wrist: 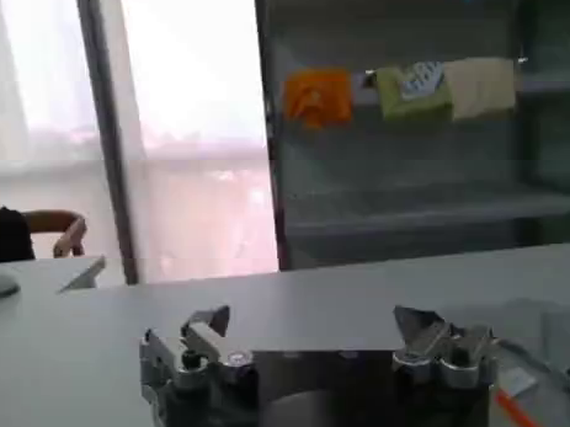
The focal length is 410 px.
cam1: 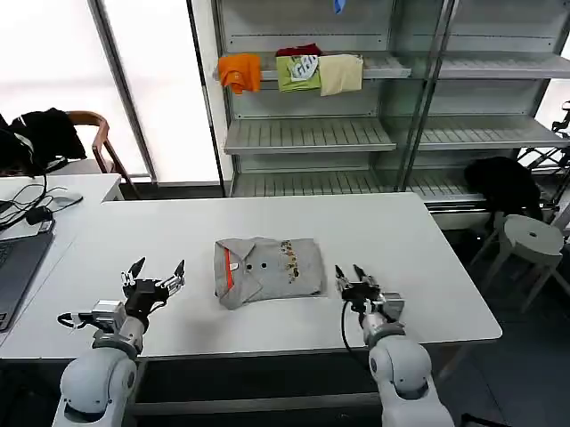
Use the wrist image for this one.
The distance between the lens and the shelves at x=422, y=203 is 1.30 meters.
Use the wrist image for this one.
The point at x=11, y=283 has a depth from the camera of 0.68 meters.
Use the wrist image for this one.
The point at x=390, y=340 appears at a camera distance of 0.43 meters.
